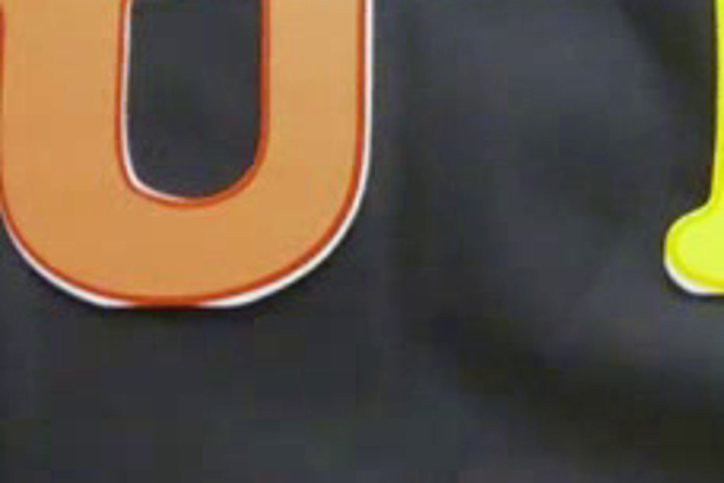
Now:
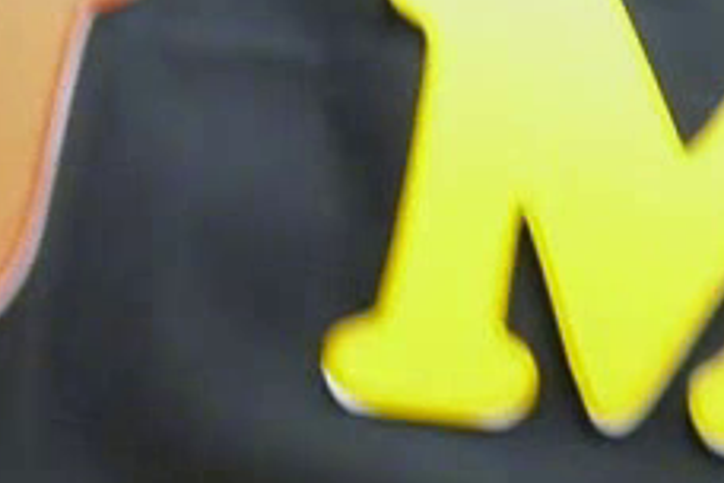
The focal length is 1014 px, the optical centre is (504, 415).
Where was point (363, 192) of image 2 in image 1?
[679, 87]
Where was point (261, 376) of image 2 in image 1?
[609, 275]
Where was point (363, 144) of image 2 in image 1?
[669, 42]
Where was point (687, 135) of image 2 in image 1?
out of view
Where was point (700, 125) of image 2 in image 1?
out of view
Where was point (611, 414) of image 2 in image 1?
out of view
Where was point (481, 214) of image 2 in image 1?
out of view
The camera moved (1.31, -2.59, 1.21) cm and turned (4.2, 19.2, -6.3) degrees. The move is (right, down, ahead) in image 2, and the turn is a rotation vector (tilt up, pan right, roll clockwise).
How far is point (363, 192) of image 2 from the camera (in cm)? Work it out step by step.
Match in image 1: (679, 87)
Lens distortion: too large to triangulate
Estimated depth ≈ 51.5 cm
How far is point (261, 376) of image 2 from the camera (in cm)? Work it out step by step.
Match in image 1: (609, 275)
Lens distortion: too large to triangulate
Estimated depth ≈ 52.3 cm
